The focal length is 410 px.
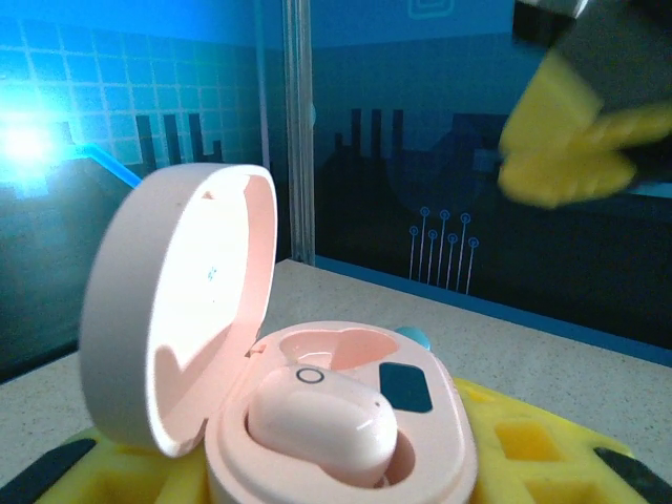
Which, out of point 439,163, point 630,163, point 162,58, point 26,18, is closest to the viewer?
point 630,163

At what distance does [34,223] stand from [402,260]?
1.887 ft

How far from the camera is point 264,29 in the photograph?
2.355ft

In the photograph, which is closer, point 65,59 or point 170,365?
point 170,365

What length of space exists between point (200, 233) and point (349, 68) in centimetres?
73.8

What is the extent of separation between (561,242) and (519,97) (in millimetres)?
220

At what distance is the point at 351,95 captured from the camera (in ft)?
2.432

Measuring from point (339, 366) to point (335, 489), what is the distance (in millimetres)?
42

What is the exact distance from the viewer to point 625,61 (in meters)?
0.157

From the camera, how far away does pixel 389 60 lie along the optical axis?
0.681 m

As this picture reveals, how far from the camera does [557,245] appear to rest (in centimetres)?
60.7

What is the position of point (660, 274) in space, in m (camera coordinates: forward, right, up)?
(0.540, 0.434, -0.031)

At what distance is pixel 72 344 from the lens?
565mm

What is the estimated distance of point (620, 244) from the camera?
0.558 meters

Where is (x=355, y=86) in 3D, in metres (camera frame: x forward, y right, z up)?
(0.731, 0.035, 0.295)

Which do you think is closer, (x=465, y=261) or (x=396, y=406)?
(x=396, y=406)

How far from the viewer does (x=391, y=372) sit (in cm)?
7.6
